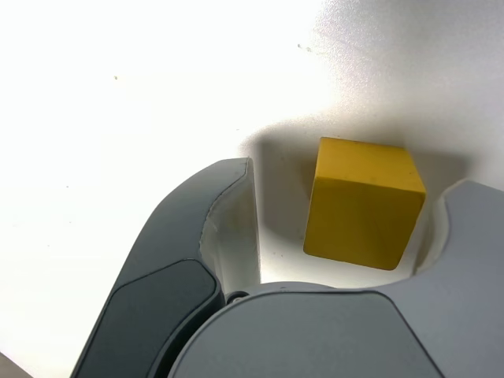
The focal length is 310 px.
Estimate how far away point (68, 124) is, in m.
0.176
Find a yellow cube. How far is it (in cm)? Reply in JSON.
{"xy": [363, 201], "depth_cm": 11.4}
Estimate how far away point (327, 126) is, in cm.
14.1
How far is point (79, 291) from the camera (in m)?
0.274
